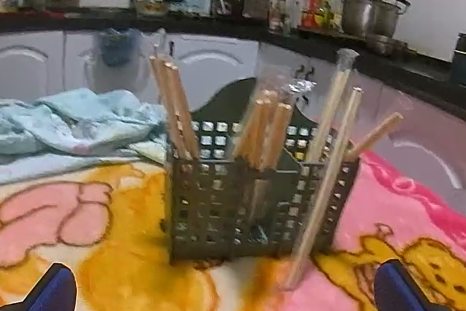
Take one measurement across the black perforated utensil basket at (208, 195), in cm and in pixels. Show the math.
True size ≈ 14.2 cm
Edges: (166, 171), (324, 165)
Apparent size = √((324 − 166)² + (171 − 165)²) = 158 px
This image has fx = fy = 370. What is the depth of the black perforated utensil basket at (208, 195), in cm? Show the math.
Depth = focal length × true size ÷ apparent size = 370 × 14.2 ÷ 158 = 33.3 cm
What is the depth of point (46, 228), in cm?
35.5
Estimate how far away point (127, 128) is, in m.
0.53
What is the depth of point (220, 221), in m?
0.33
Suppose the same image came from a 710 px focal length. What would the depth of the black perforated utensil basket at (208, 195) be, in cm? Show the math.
Depth = focal length × true size ÷ apparent size = 710 × 14.2 ÷ 158 = 63.8 cm
